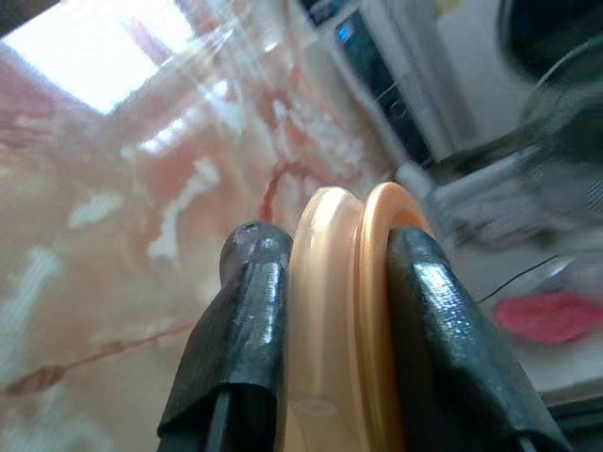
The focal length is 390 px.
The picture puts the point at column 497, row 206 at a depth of 1047 mm.
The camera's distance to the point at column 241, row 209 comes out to 218 mm.
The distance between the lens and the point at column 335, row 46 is 922 mm.
